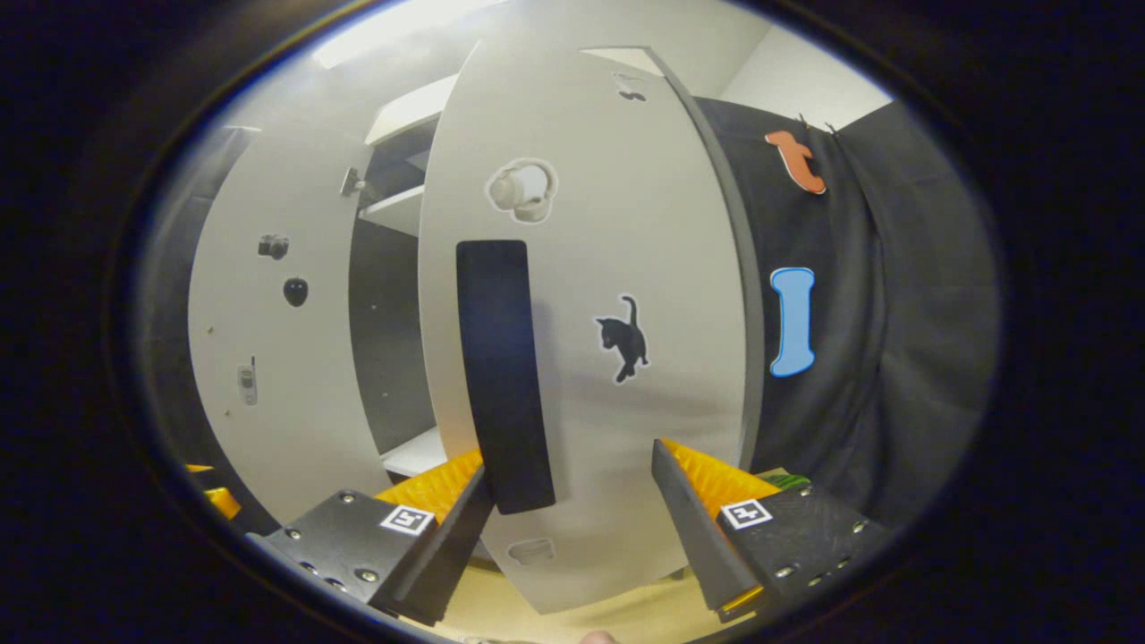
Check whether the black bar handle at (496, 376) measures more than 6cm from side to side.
no
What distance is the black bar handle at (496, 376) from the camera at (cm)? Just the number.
11.4
